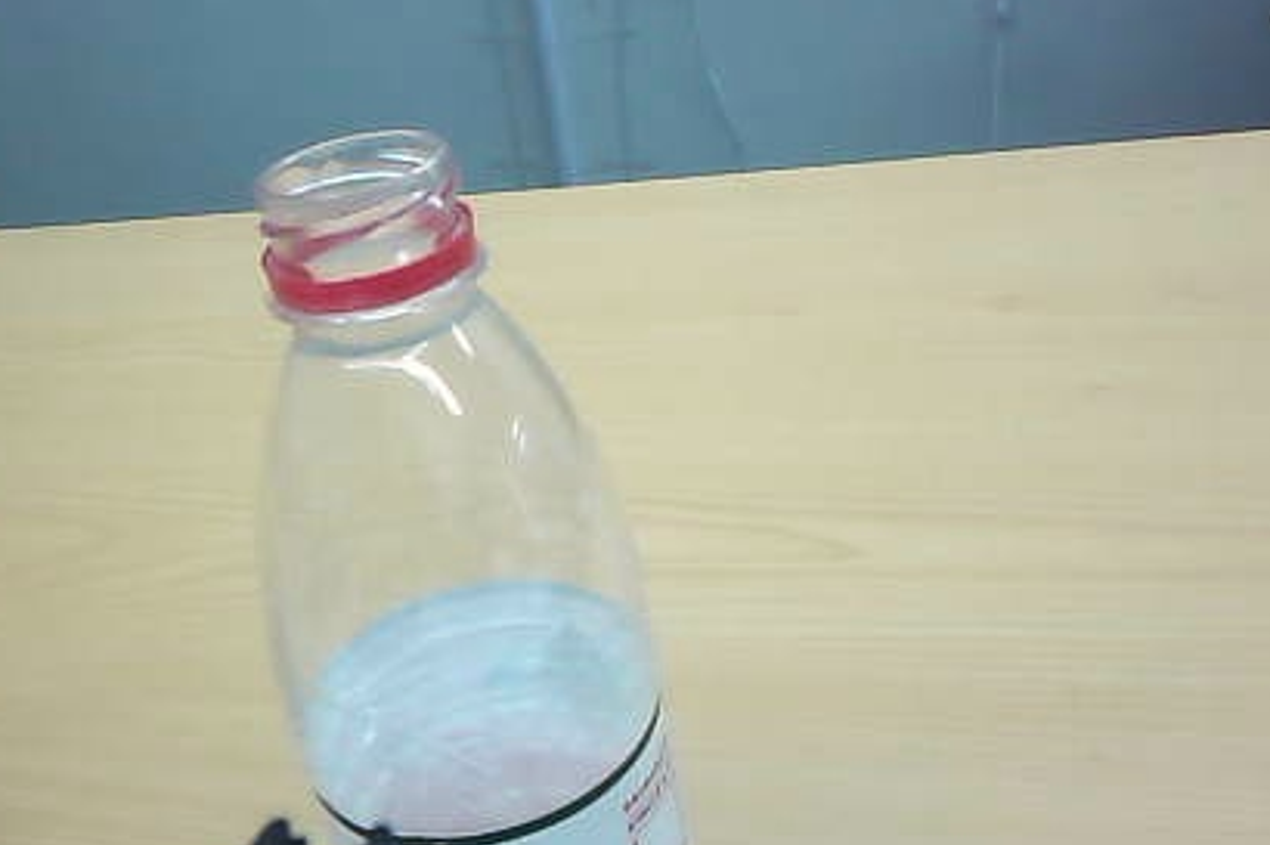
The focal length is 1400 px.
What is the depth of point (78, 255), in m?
0.908
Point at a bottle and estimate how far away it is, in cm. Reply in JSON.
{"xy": [463, 648], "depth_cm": 20.9}
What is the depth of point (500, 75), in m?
2.065
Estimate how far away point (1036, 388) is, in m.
0.542
